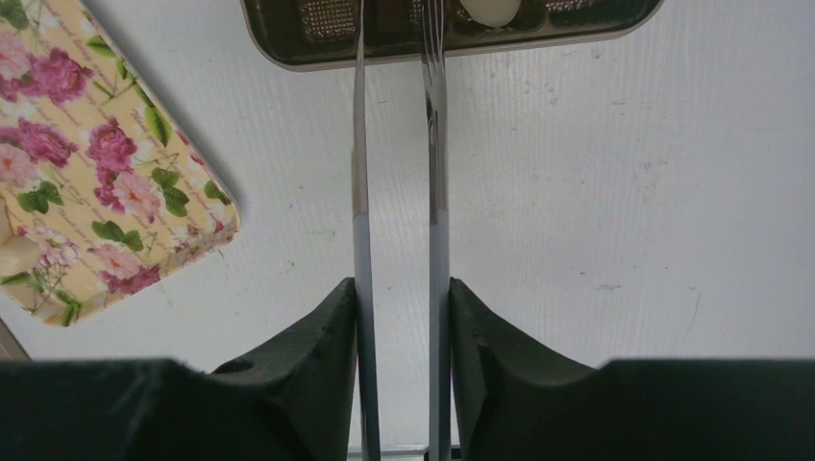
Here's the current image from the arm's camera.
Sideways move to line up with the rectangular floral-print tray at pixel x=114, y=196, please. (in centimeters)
left 20.4 cm
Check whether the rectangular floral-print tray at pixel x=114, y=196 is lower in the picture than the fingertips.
no
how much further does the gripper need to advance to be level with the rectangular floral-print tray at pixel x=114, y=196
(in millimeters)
roughly 122 mm
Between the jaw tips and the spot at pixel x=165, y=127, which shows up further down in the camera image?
the jaw tips
